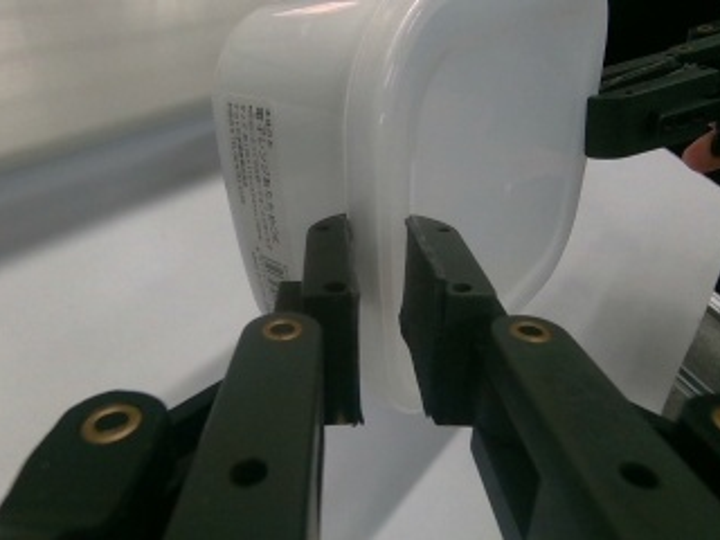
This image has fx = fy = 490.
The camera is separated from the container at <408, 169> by five inches.
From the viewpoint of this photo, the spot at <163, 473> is two inches away.
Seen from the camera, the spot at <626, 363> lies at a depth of eleven inches.
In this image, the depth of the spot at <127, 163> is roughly ten inches.
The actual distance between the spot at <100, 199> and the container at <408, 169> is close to seven inches.
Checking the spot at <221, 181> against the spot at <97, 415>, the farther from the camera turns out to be the spot at <221, 181>.
